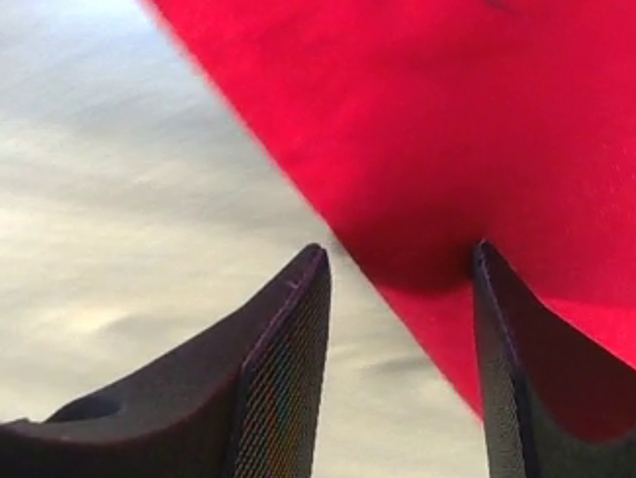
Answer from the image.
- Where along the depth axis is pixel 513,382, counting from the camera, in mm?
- 84 millimetres
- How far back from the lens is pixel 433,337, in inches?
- 6.6 inches
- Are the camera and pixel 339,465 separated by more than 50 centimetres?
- No
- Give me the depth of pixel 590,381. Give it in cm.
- 8.0 centimetres
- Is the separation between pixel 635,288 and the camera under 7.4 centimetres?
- No
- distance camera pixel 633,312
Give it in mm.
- 145 millimetres
